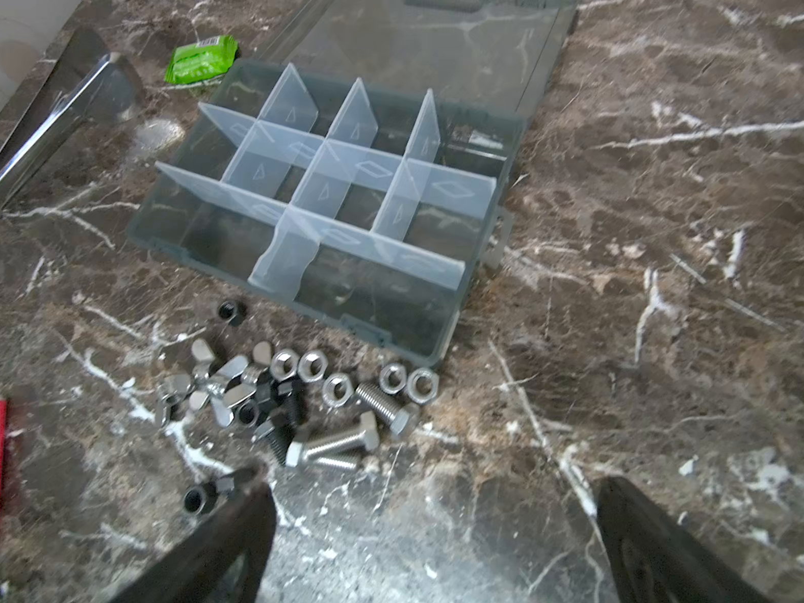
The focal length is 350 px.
Operator: how far left-right is the black nut @ x=232, y=311 relative to the hand
Robot: left: 18.3 cm
Operator: So is the black bolt @ x=290, y=389 left of the fingers, or right of them?
Robot: left
